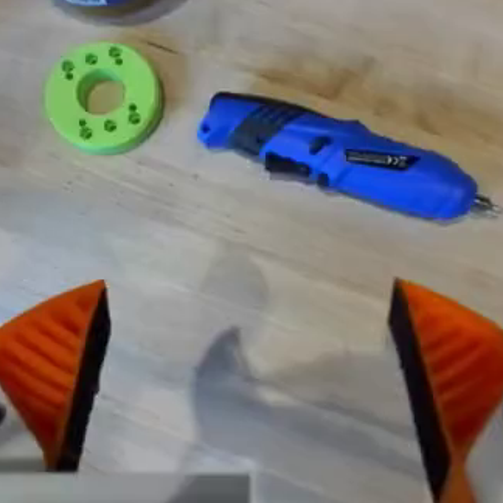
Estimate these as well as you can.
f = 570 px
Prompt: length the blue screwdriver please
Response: My estimate is 22.1 cm.

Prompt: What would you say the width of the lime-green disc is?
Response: 9.2 cm or so.

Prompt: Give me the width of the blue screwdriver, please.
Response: Looks like 5.0 cm.

